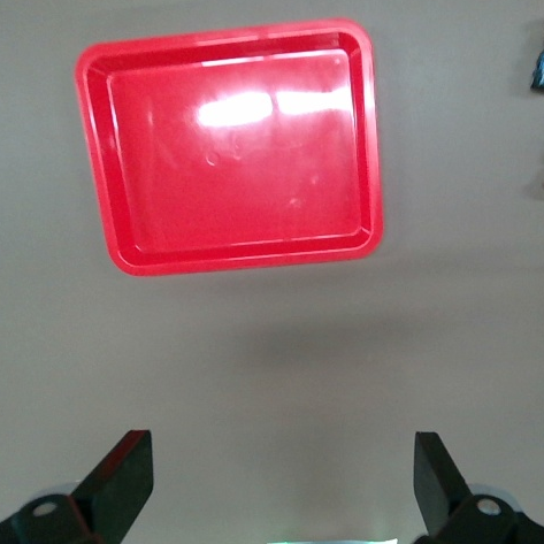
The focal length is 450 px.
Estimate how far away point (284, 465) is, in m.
0.649
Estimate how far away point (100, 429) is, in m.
0.641
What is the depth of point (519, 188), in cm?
54.5
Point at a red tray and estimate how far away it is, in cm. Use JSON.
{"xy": [231, 138], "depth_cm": 53.4}
